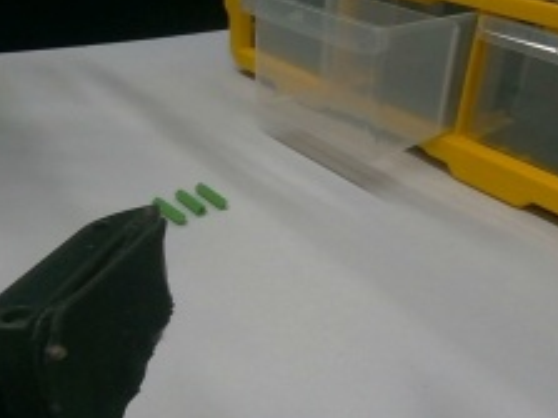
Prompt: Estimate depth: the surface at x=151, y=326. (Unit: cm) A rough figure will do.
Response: 9 centimetres

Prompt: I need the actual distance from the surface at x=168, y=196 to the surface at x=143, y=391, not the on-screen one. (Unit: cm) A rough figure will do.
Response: 14 centimetres

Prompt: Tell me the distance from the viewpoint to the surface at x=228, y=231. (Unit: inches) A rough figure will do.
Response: 12 inches

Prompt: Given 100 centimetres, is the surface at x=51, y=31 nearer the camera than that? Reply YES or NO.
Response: YES

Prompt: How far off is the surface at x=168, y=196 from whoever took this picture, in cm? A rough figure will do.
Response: 33 centimetres

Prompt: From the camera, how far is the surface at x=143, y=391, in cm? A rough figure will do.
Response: 21 centimetres

